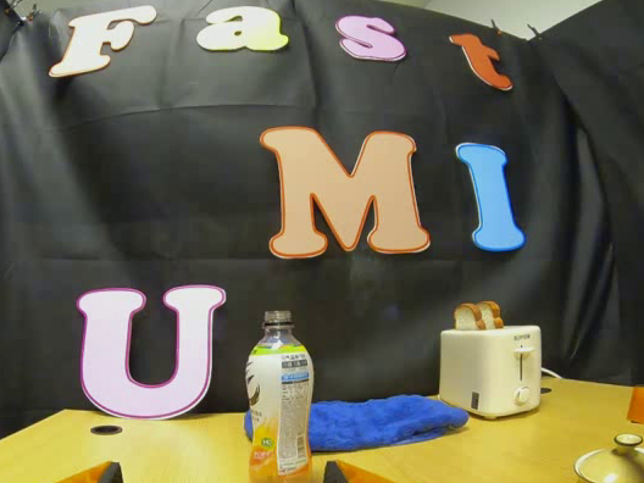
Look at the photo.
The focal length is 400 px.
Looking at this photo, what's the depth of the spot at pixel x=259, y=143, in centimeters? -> 83.3 centimeters.
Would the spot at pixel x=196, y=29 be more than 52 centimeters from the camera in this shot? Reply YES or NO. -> YES.
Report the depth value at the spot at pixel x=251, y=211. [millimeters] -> 807 millimeters.
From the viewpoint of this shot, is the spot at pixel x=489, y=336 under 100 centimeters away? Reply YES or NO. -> YES.
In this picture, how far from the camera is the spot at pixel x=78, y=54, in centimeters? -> 80.5 centimeters.
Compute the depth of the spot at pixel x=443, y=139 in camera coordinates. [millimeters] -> 969 millimeters.
